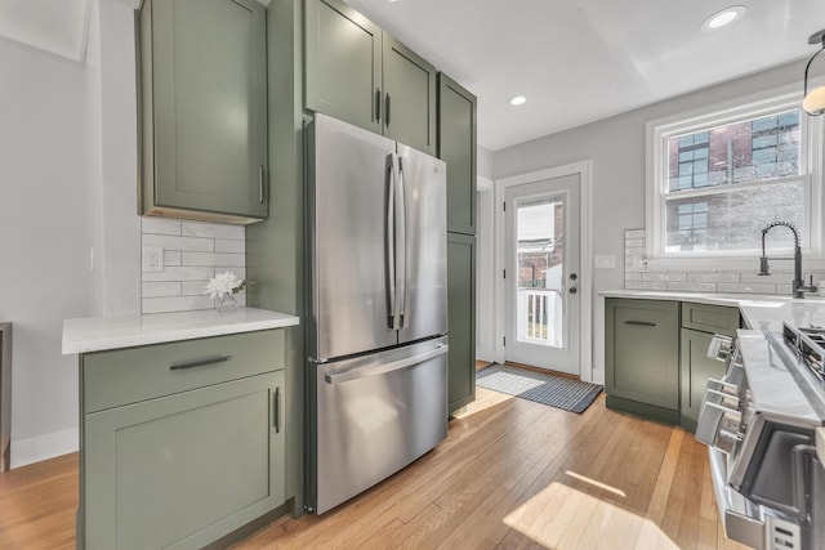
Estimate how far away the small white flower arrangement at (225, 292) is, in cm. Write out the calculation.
Edges: (204, 289), (244, 288)
Physical span ~ 19.6 cm
Span in the image = sqrt((244 - 204)**2 + (289 - 288)**2) = 40 px
Focal length ~ 350 px
Distance = focal length * physical span / span in the image = 350 * 19.6 / 40 = 171.5 cm
